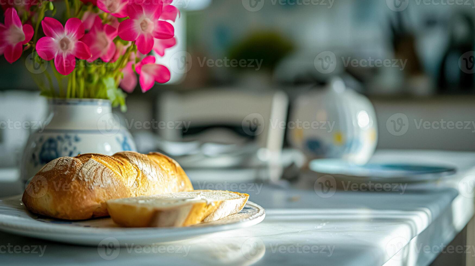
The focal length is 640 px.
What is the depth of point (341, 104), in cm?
124.7
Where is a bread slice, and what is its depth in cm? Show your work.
Position in the image: (176, 208)
Endpoints: (109, 214), (246, 201)
Span in the image = √((246 - 109)² + (214 - 201)²) = 138 px
Actual span ≈ 14.1 cm
Distance from the camera = focal length × actual span / span in the image = 640 × 14.1 / 138 = 65.4 cm
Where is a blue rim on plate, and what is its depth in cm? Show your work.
Position in the image: (383, 170)
Endpoints: (308, 165), (454, 173)
Span in the image = √((454 - 308)² + (173 - 165)²) = 146 px
Actual span ≈ 24.6 cm
Distance from the camera = focal length × actual span / span in the image = 640 × 24.6 / 146 = 107.8 cm
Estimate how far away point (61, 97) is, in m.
0.875
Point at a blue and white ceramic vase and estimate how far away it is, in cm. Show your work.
Position in the image: (74, 134)
Endpoints: (23, 153), (118, 119)
Span in the image = √((118 - 23)² + (153 - 119)²) = 101 px
Actual span ≈ 13.5 cm
Distance from the camera = focal length × actual span / span in the image = 640 × 13.5 / 101 = 85.5 cm
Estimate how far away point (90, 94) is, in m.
0.887
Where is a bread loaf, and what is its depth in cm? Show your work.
Position in the image: (100, 183)
Endpoints: (23, 195), (183, 170)
Span in the image = √((183 - 23)² + (195 - 170)²) = 162 px
Actual span ≈ 17.9 cm
Distance from the camera = focal length × actual span / span in the image = 640 × 17.9 / 162 = 70.7 cm
